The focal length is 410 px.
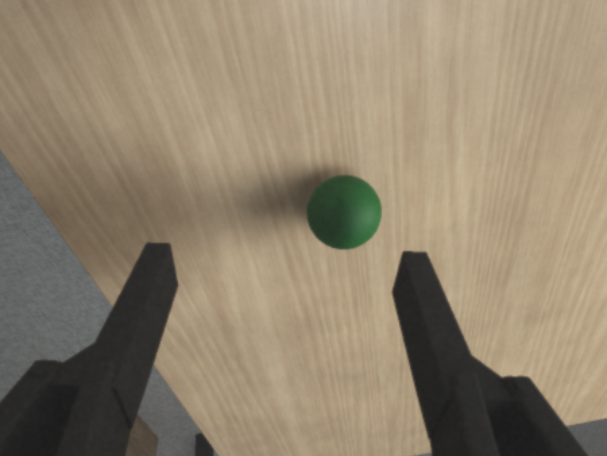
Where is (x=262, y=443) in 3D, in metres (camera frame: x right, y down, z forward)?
(-0.042, 0.219, 0.415)

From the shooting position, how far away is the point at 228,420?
378mm

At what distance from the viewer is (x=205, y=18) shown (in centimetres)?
17.4

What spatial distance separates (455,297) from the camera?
1.022ft

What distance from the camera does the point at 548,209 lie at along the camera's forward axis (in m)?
0.270

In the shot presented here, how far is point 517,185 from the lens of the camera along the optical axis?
0.254m

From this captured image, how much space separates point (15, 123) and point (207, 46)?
3.83 inches

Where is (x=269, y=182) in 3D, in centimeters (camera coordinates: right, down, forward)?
(-1.9, -2.5, 22.8)

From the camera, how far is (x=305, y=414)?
1.281ft

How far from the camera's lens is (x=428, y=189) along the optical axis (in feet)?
0.808

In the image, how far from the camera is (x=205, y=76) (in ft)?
0.619
